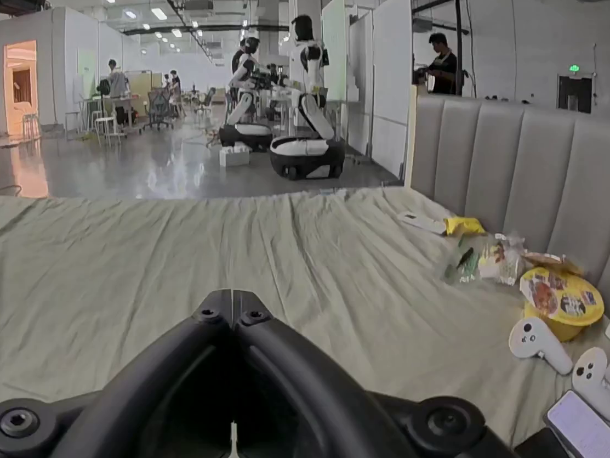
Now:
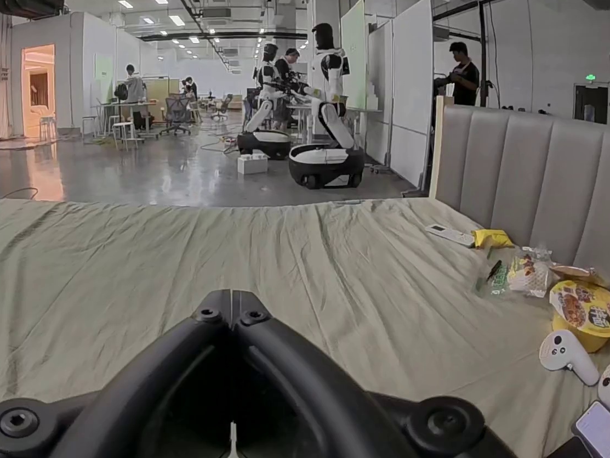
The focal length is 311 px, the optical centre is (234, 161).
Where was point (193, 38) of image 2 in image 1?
[175, 31]
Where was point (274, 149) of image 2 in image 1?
[256, 141]
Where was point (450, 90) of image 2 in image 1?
[430, 81]
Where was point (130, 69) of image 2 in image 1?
[112, 64]
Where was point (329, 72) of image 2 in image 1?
[309, 64]
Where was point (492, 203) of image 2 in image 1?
[465, 191]
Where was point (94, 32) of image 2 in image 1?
[76, 27]
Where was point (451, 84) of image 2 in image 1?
[431, 75]
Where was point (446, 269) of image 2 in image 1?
[416, 257]
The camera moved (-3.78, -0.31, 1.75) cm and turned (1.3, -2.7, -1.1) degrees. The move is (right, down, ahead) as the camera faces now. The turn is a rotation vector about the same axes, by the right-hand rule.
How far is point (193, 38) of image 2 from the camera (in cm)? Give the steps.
Same point in image 1: (175, 31)
Lens distortion: too large to triangulate
Depth: about 705.1 cm
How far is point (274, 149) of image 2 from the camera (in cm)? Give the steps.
Same point in image 1: (256, 141)
Lens distortion: small
With the camera's turn undone = (256, 141) rotated by (-1.3, 2.7, 1.1) degrees = (271, 149)
Parallax in x = 271 - 274 = -3 px, too small to triangulate
Depth: about 396.1 cm
